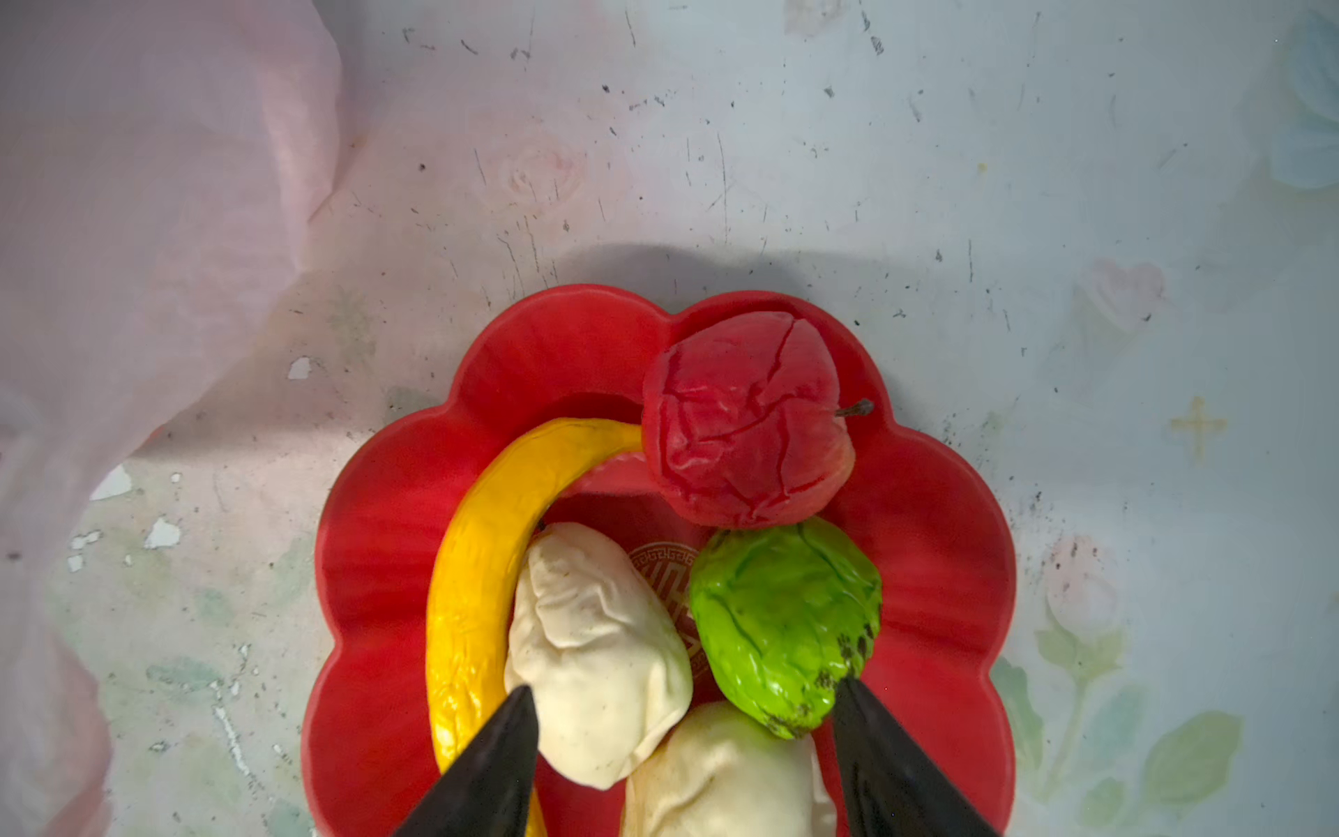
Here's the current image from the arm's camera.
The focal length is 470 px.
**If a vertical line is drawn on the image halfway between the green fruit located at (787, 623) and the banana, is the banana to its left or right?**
left

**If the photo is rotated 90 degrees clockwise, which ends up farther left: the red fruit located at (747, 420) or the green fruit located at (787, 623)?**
the green fruit

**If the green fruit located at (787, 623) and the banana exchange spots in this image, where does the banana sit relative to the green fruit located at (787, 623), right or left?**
right

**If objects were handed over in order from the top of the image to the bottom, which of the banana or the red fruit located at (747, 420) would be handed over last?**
the banana

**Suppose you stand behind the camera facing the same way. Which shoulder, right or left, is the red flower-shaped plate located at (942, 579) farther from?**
left

